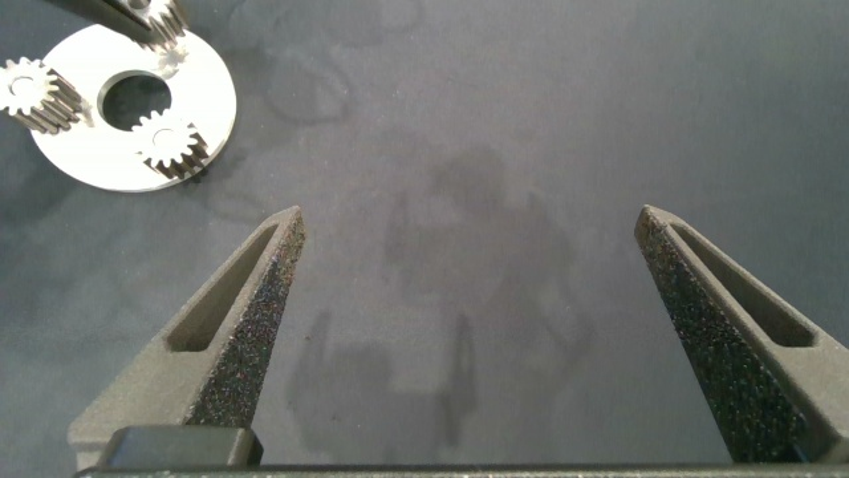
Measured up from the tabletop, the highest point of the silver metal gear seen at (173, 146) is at 2.3 centimetres.
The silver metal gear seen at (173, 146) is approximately 5.2 centimetres in width.
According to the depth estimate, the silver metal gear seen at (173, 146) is 30.6 centimetres from the camera.
